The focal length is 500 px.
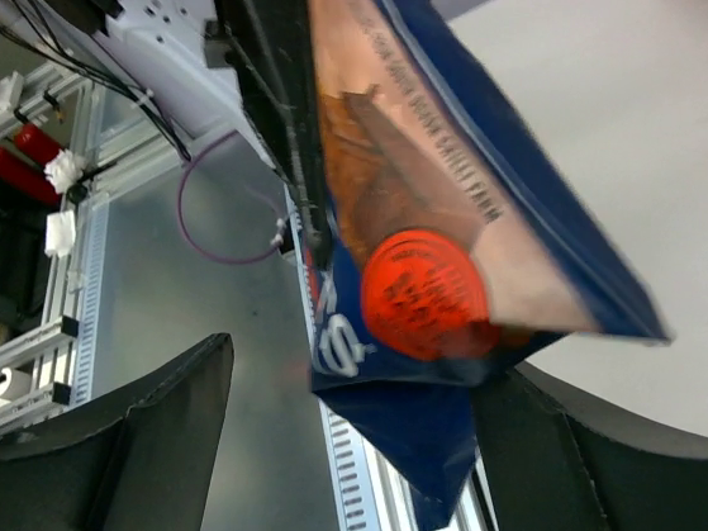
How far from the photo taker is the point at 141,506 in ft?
0.274

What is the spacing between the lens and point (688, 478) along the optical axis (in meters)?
0.049

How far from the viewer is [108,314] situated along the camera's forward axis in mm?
735

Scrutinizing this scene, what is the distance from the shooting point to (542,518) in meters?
0.087

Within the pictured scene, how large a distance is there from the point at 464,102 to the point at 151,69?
0.784 m

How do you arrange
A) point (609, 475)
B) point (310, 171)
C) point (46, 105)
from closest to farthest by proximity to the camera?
point (609, 475) → point (310, 171) → point (46, 105)

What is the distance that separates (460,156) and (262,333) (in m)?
0.543

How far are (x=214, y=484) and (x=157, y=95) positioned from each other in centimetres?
58.7

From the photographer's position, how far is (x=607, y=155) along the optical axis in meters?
0.527

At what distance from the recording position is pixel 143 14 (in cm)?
43.2

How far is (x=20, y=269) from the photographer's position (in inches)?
97.77

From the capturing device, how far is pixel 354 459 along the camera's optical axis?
484 mm

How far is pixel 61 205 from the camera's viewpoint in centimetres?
94.8

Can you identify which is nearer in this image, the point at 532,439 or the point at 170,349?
the point at 532,439

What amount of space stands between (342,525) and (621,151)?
0.472m

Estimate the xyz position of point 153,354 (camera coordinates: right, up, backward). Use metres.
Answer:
(-0.268, -0.119, -0.659)

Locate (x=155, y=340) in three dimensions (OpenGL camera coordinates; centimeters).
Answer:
(-27.0, -10.2, -66.9)

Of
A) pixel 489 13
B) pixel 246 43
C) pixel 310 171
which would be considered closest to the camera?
pixel 310 171

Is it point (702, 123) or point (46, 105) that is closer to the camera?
point (702, 123)

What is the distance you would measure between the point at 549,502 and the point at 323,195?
0.084 m

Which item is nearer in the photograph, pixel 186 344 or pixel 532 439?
pixel 532 439

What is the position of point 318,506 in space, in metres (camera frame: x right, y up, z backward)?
(-0.035, -0.235, -0.476)

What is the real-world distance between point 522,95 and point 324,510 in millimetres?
521
